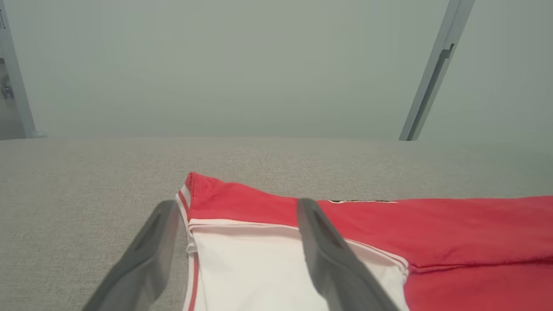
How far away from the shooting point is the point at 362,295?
0.07m

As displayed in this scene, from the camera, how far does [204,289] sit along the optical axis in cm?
18.5

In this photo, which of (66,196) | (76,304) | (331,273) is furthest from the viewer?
(66,196)

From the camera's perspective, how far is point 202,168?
1.140ft

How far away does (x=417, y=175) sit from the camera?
40.3 centimetres

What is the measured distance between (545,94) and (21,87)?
1396 mm

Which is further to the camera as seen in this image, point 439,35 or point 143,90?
point 439,35

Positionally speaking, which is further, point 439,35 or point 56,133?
point 439,35

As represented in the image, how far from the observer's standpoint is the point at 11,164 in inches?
12.00

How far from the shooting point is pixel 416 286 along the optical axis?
8.41 inches

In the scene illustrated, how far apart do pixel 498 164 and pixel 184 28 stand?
62.8 cm

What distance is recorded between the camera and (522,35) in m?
0.85

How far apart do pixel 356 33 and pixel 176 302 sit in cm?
72.8

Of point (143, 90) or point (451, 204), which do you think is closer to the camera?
point (451, 204)

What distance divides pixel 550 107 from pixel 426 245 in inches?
41.66

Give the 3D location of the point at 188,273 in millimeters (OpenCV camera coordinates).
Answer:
(-64, 86, 207)

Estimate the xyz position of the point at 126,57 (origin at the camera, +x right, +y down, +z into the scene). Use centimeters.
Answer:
(-32.6, -21.6, 64.2)

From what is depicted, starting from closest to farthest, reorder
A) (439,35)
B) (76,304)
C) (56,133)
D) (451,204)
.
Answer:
(76,304) → (451,204) → (56,133) → (439,35)

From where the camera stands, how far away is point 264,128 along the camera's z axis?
0.80 meters

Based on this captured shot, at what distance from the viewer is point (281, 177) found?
13.76 inches

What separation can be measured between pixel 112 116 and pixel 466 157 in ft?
2.34

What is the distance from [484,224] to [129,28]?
2.252 ft

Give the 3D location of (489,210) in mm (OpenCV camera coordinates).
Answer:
(216, 57, 321)
